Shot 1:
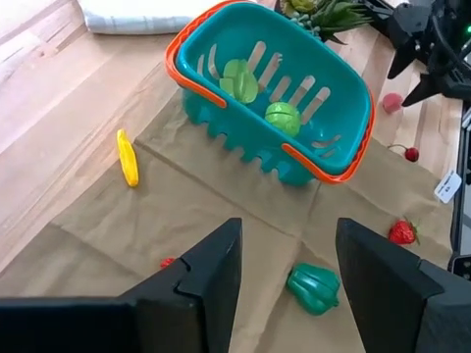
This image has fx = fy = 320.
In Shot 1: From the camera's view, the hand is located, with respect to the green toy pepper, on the left.
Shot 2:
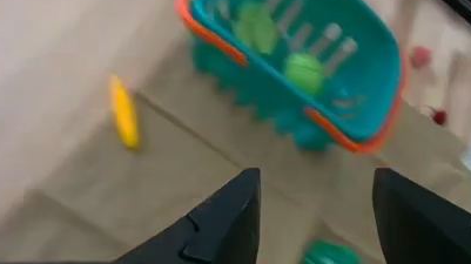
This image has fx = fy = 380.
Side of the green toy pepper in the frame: right.
